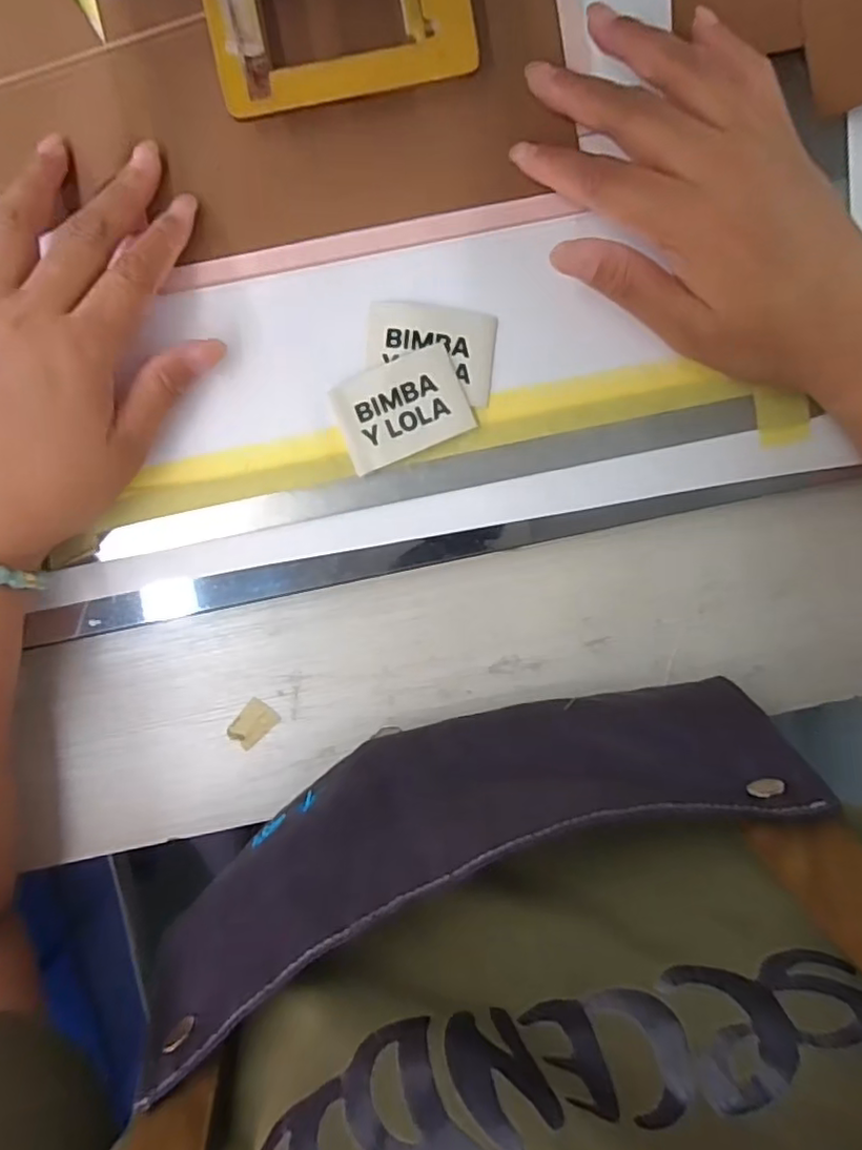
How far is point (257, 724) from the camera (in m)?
0.323
